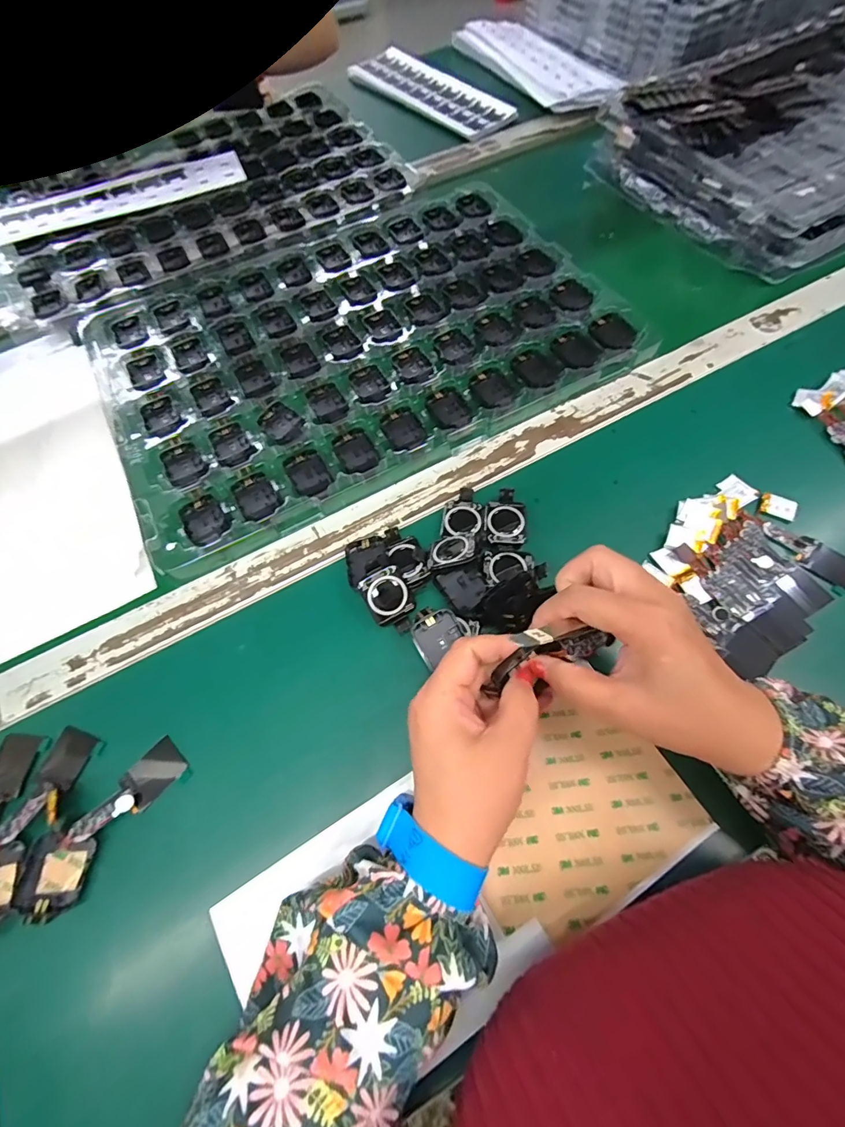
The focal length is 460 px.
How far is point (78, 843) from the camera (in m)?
0.273
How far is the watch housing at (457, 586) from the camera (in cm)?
34.0
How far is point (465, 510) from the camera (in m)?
0.365
